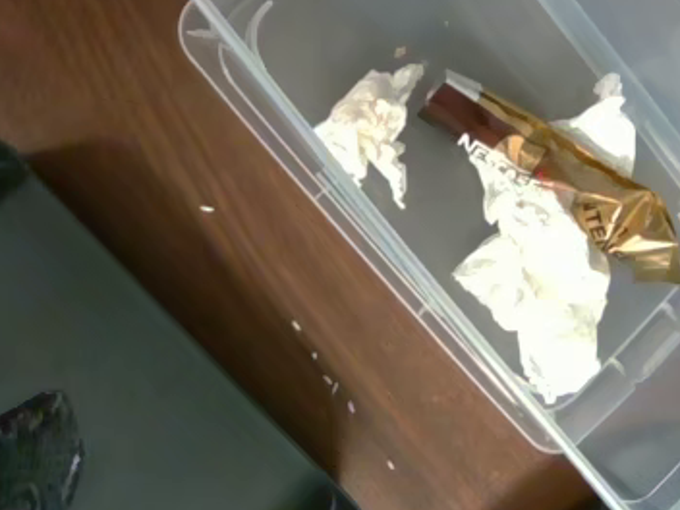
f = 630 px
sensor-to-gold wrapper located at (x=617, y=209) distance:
12.9 inches
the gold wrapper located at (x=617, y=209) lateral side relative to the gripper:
right
